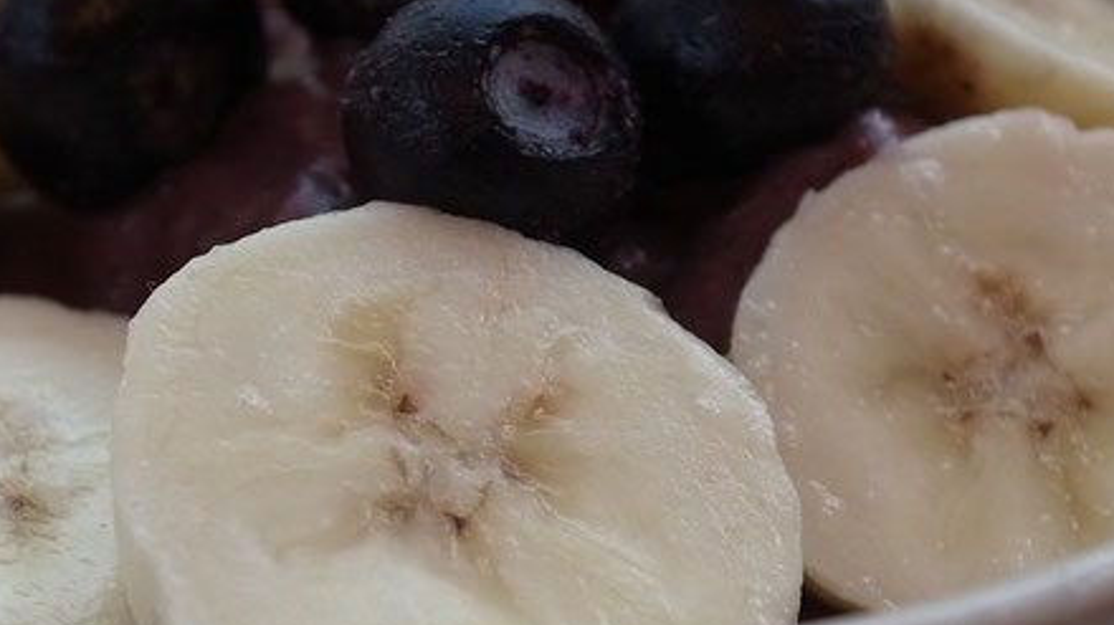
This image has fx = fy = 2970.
(1) Estimate the distance between the camera and the banana slice near (x=436, y=456). Give it in cm.
Solution: Approx. 14.0 centimetres
